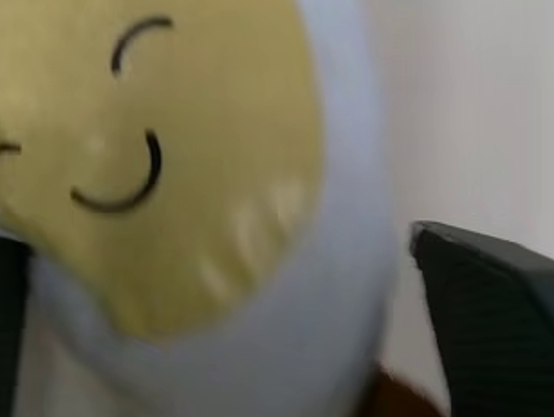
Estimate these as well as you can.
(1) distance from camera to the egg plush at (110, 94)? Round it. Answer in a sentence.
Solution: The image puts the egg plush at (110, 94) at a depth of 3 inches.
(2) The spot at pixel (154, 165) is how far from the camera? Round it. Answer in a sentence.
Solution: The spot at pixel (154, 165) sits 3 inches from the camera.
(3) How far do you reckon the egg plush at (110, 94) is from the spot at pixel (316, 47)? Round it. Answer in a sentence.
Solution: The egg plush at (110, 94) and the spot at pixel (316, 47) sit about 1 inch from each other.
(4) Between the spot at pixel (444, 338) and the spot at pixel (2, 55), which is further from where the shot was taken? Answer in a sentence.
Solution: Of the spot at pixel (2, 55) and the spot at pixel (444, 338), the more remote from the camera is the spot at pixel (444, 338).
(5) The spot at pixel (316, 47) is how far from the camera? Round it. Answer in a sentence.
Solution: The z-distance from the camera to the spot at pixel (316, 47) is 3 inches.
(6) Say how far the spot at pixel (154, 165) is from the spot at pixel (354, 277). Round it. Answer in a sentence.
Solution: The distance of the spot at pixel (154, 165) from the spot at pixel (354, 277) is about 1 inch.
